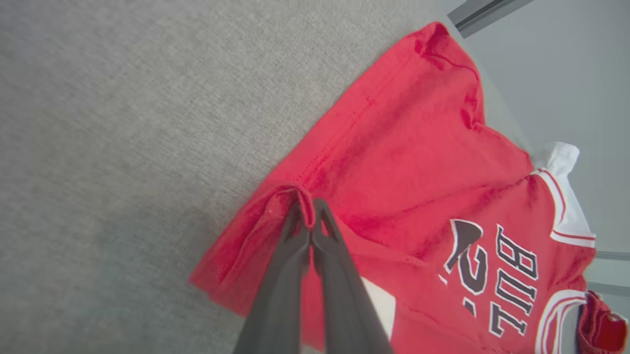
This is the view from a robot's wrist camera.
Let me check the distance from the garment @ <409, 148> to point <167, 122>.
[A] 13.1 cm
[B] 7.9 cm
[C] 4.8 cm
A
What is the depth value of the garment @ <409, 148>?
[A] 15.2 cm
[B] 9.2 cm
A
Estimate the camera's range to point <179, 255>.
[A] 5.0 cm
[B] 9.7 cm
B
Quick one: depth of point <352, 57>?
[A] 15.5 cm
[B] 6.5 cm
[C] 4.3 cm
[D] 10.1 cm
A
Which is further into the scene, point <167, 122> or point <432, 142>?
[A] point <167, 122>
[B] point <432, 142>
B
